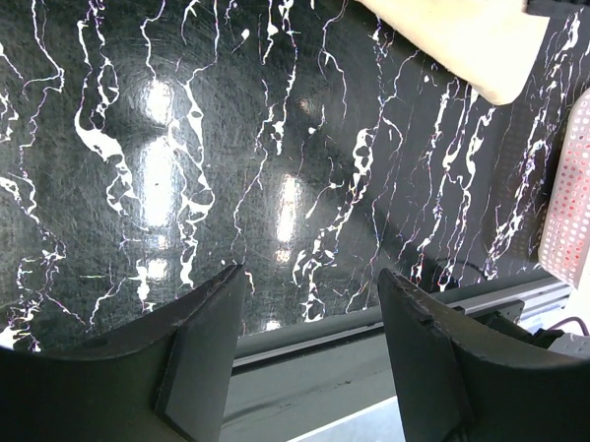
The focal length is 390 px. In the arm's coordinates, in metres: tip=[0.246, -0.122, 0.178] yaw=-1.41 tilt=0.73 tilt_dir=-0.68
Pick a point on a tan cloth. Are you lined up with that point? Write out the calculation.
Tan cloth: pixel (485, 39)
Spot straight below the gripper: (185, 175)
Offset right in the picture ~ 0.270 m
Offset up in the picture ~ 0.098 m
Picture right, in the arm's axes = (cos(yaw), sin(yaw)) = (cos(-1.41), sin(-1.41)) = (0.160, -0.987)
Picture up, in the arm's axes = (-sin(yaw), cos(yaw)) = (0.987, 0.160)
Move = offset right * picture right + offset up * picture up = 0.270 * (0.160, -0.987) + 0.098 * (0.987, 0.160) = (0.140, -0.251) m
New position = tip + move = (0.246, -0.122) + (0.140, -0.251) = (0.386, -0.373) m
Distance to move = sqrt(0.140**2 + (-0.251)**2) = 0.287 m
Lined up (within 0.02 m)? 0.287 >= 0.02, so no
